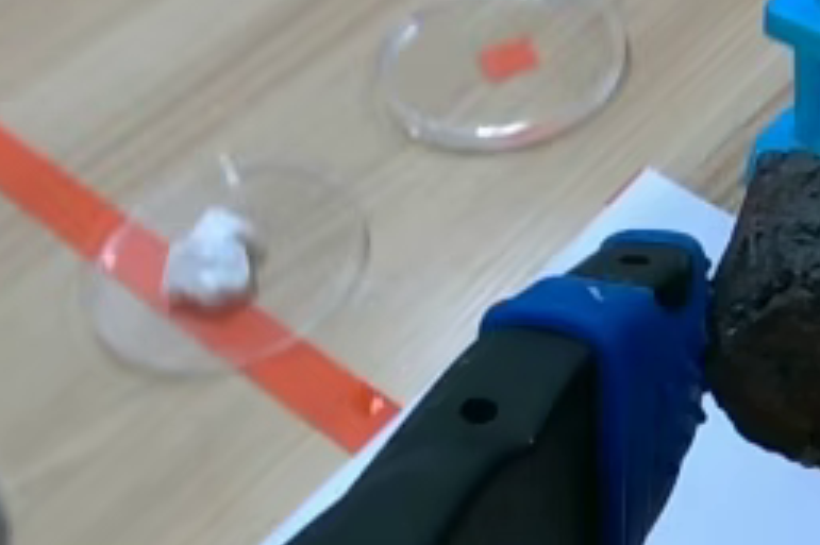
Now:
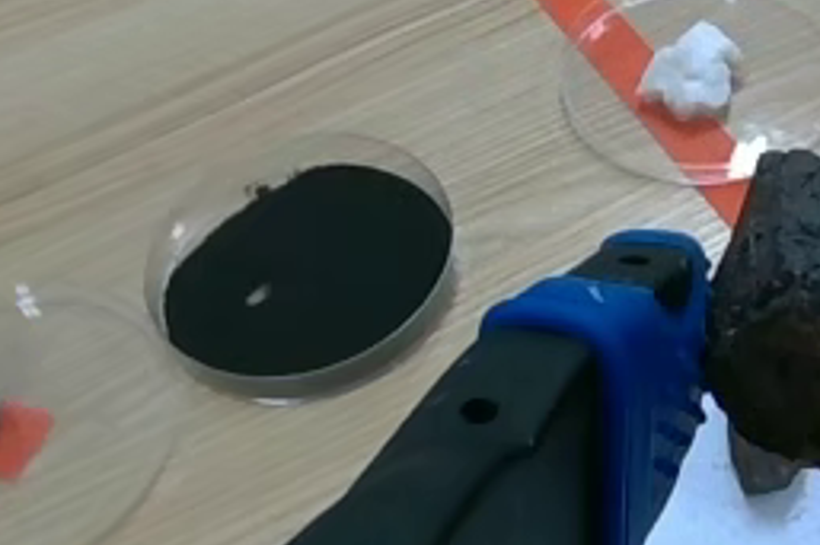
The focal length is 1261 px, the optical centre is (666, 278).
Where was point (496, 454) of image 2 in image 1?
on the gripper
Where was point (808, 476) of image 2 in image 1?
out of view
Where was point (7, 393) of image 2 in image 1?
out of view
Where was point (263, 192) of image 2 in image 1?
out of view
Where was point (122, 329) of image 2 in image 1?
out of view
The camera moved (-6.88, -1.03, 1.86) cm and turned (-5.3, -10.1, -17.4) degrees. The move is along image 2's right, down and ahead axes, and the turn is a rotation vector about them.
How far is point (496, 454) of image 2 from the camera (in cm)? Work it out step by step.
Same point in image 1: it moves with the camera, so can't triangulate
Depth ≈ 9.6 cm
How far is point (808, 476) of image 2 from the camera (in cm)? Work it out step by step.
Same point in image 1: out of view, so can't triangulate
Depth ≈ 31.9 cm
